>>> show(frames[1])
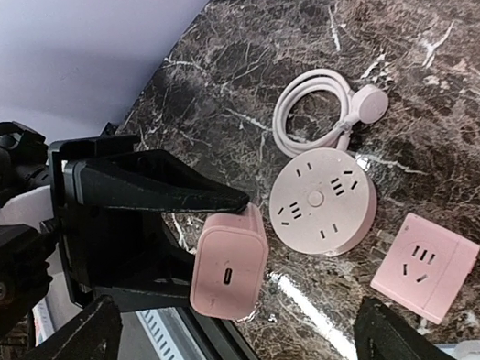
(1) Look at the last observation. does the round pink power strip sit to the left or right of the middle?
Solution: right
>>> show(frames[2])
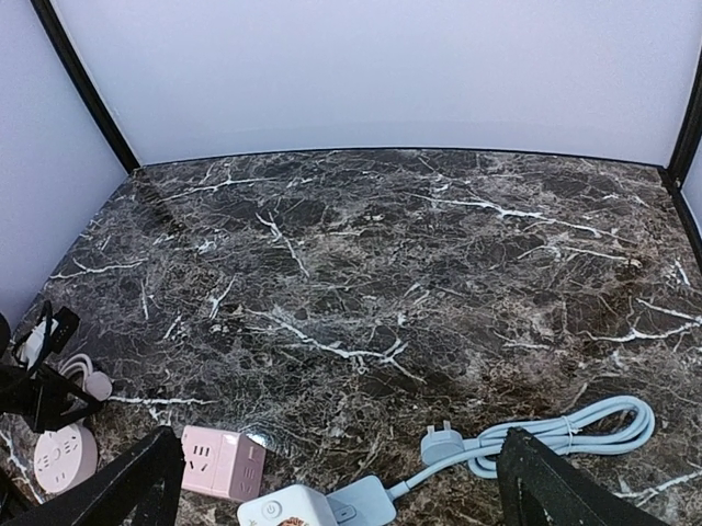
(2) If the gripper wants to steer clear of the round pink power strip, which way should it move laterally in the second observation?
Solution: right
